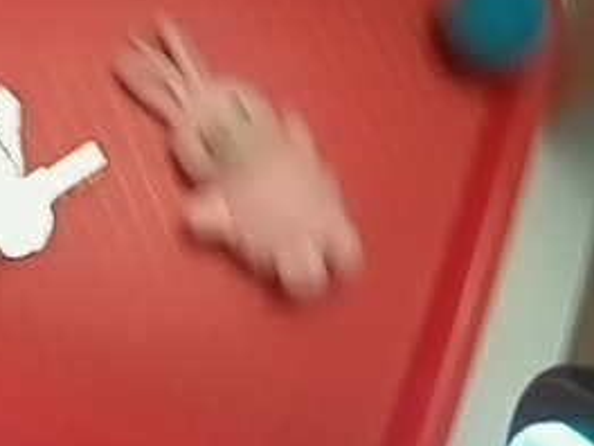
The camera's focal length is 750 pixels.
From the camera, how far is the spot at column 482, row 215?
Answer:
It's 0.288 meters away.
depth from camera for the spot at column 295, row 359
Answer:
That's 0.270 meters.
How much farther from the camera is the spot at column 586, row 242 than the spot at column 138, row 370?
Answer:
Roughly 0.049 meters farther from the camera.
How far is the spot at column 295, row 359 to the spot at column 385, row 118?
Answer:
Best guess: 0.097 meters.
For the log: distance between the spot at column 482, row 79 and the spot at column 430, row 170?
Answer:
It's about 0.044 meters.
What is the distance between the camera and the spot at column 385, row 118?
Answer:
Maybe 0.289 meters.
